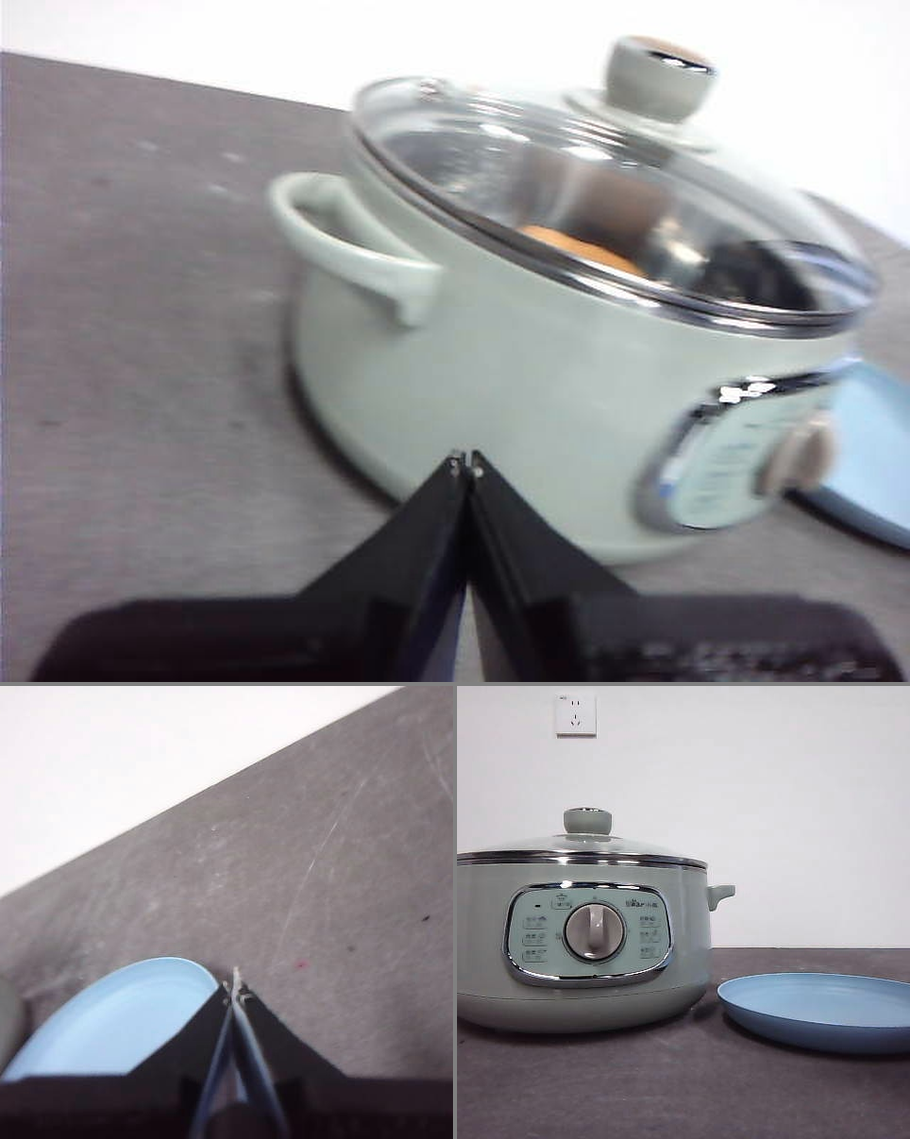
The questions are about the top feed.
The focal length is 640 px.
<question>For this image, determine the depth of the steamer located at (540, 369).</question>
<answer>I'd say 214 mm.</answer>
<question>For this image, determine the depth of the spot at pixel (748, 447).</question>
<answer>I'd say 227 mm.</answer>
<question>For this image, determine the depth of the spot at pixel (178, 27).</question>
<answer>I'd say 667 mm.</answer>
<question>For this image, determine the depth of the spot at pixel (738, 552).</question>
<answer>I'd say 323 mm.</answer>
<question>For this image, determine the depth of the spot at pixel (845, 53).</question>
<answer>I'd say 955 mm.</answer>
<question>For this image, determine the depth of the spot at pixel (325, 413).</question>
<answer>I'd say 281 mm.</answer>
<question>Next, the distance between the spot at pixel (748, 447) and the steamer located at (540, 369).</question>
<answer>Straight line: 80 mm.</answer>
